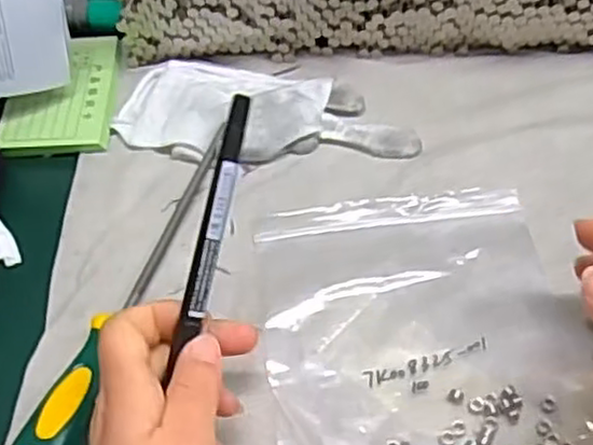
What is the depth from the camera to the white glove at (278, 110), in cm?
46.0
